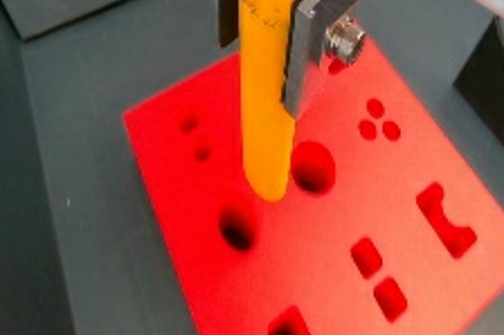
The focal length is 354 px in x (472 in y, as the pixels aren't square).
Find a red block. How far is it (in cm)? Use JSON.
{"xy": [323, 234], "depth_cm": 25.2}
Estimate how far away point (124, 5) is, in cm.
41.6
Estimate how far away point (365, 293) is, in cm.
23.5
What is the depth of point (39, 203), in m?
0.294
